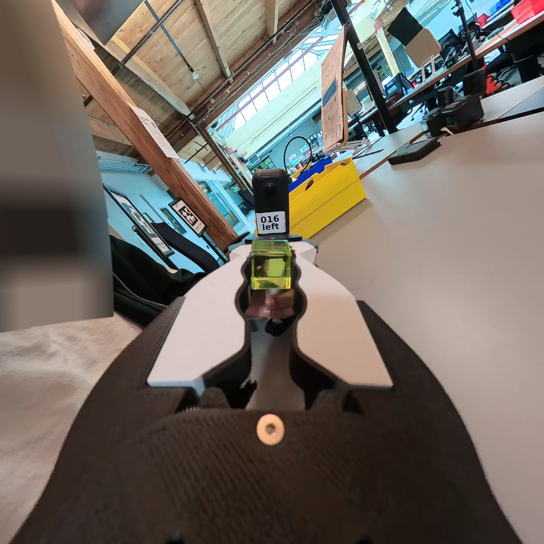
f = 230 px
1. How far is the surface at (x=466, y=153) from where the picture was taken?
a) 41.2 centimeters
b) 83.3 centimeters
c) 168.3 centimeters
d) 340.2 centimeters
a)
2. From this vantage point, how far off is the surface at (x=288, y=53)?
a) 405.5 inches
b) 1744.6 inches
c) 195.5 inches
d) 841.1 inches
c)
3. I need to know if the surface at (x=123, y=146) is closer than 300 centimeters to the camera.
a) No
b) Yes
a)
